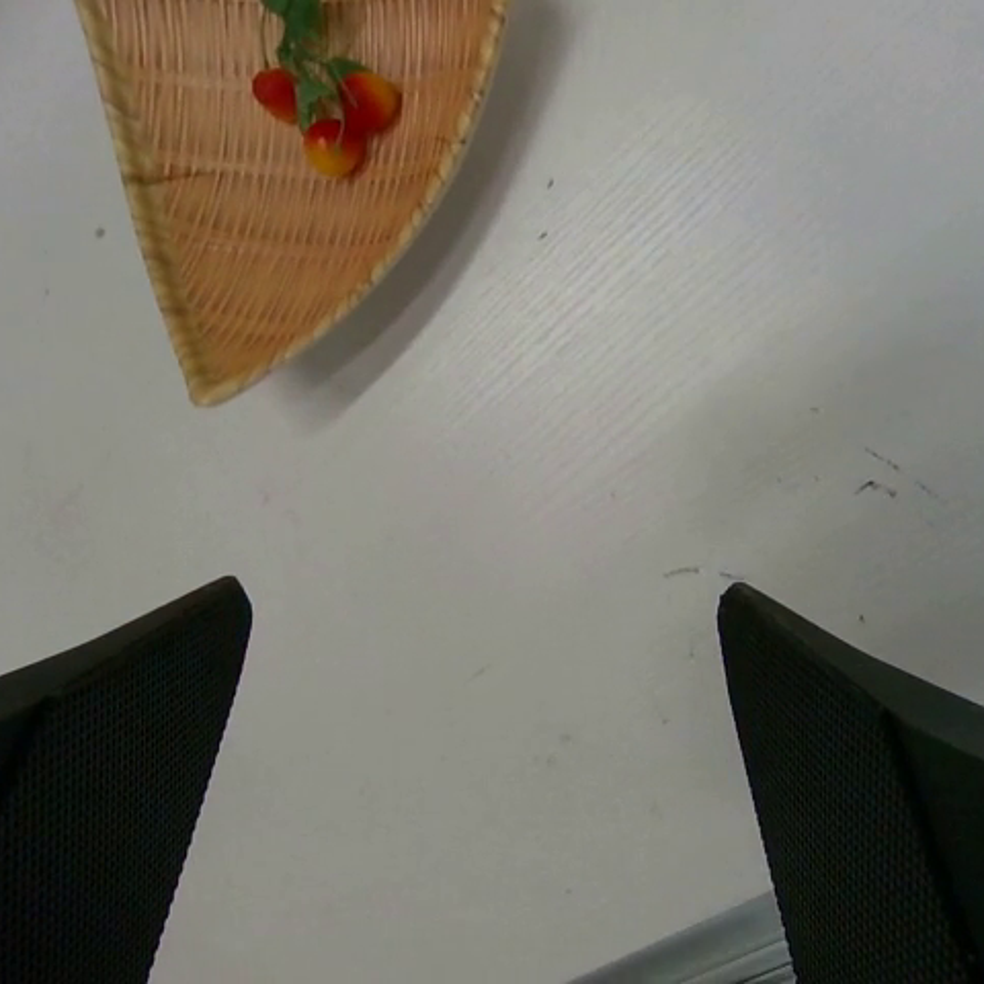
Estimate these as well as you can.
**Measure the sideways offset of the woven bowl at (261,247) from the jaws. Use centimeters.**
12.0 centimeters left.

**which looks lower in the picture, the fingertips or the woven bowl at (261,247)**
The fingertips.

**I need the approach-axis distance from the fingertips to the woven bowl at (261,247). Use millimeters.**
Around 264 millimeters.

